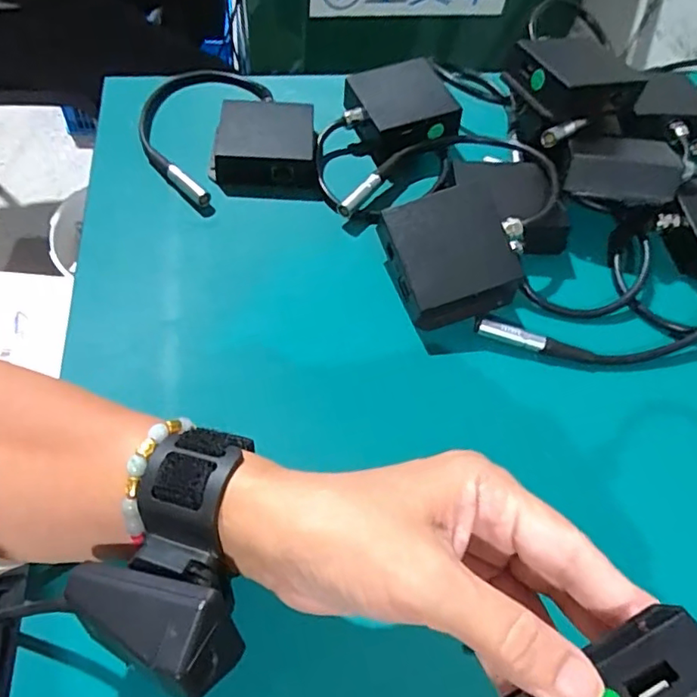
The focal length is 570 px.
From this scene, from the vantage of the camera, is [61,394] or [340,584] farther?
[61,394]

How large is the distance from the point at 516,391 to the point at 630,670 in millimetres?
187

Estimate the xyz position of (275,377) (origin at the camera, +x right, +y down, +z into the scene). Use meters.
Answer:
(-0.045, 0.018, 0.341)

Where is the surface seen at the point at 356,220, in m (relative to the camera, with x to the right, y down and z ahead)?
(0.004, -0.090, 0.409)

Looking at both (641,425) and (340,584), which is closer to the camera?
(340,584)

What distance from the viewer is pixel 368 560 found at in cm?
17.3

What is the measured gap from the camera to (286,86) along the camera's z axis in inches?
19.68

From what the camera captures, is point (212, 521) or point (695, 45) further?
point (695, 45)

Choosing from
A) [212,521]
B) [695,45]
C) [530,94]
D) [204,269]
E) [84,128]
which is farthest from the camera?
[84,128]

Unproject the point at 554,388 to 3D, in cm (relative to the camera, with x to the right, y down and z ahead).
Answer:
(12.0, 2.5, 34.9)

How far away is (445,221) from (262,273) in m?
0.121

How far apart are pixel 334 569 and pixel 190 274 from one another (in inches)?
9.89

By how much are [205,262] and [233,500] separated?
22.0 cm

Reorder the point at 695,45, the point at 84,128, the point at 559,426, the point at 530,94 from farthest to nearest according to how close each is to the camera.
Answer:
the point at 84,128 → the point at 695,45 → the point at 530,94 → the point at 559,426

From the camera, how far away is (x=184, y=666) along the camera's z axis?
17.4cm

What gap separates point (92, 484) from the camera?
21.7 centimetres

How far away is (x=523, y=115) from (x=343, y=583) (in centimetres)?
41.0

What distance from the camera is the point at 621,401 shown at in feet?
1.154

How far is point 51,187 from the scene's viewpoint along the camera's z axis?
148.0 centimetres

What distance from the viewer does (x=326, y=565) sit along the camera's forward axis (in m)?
0.180

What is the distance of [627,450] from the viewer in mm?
334

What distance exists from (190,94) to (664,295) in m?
0.390

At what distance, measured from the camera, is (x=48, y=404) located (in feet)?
0.790
